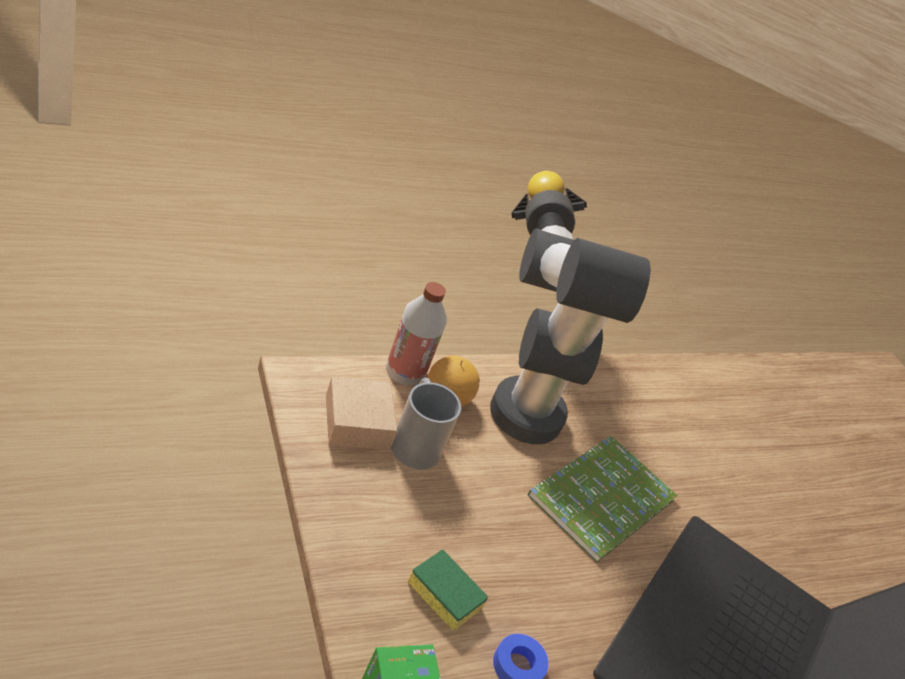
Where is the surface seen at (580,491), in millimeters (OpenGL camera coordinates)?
(182, -217, -1413)

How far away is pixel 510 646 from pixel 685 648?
24.5cm

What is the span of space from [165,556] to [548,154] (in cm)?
203.0

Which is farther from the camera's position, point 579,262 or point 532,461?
point 532,461

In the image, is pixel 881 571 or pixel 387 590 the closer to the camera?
pixel 387 590

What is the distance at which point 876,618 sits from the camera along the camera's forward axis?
1281 mm

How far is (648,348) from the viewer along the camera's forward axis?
2.734 m

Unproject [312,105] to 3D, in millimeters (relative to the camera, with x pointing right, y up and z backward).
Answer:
(-446, 745, -3149)

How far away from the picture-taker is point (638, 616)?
1.282 m

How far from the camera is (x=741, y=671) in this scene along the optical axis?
1265 millimetres

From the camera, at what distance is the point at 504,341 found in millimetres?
2577

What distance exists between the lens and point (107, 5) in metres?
3.231

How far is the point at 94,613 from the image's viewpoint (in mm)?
1722

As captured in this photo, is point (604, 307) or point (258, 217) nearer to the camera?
point (604, 307)

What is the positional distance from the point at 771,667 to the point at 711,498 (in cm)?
28.5

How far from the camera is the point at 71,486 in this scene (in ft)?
6.205

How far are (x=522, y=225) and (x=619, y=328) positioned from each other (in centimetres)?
46.6
